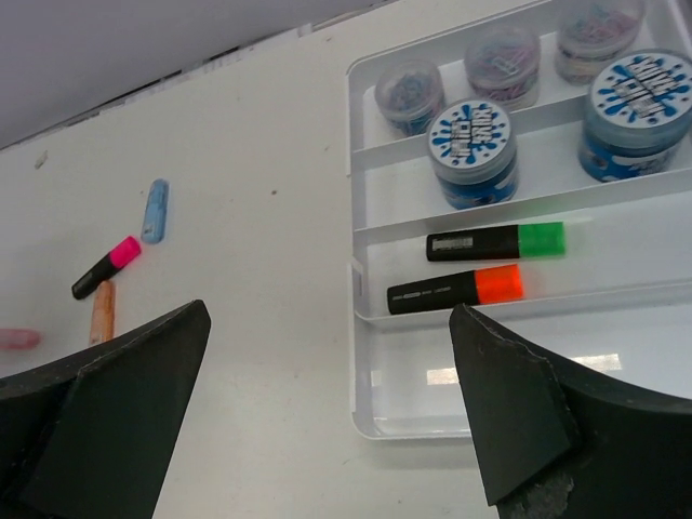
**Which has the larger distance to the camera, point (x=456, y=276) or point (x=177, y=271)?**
point (x=177, y=271)

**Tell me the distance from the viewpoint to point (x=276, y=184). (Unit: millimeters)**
463

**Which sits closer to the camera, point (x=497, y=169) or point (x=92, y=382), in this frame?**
point (x=92, y=382)

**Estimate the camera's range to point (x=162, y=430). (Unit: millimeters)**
115

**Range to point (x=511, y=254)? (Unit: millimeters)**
325

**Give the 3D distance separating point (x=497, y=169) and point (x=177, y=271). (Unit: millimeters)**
355

